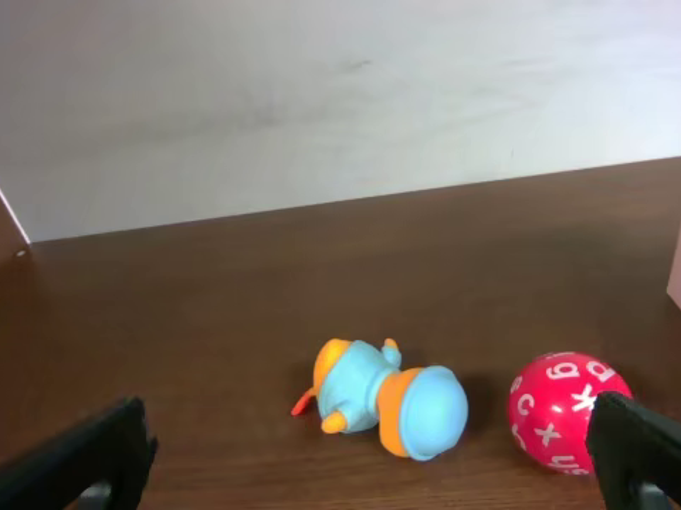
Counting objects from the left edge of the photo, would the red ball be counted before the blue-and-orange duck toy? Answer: No
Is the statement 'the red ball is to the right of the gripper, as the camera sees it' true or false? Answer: True
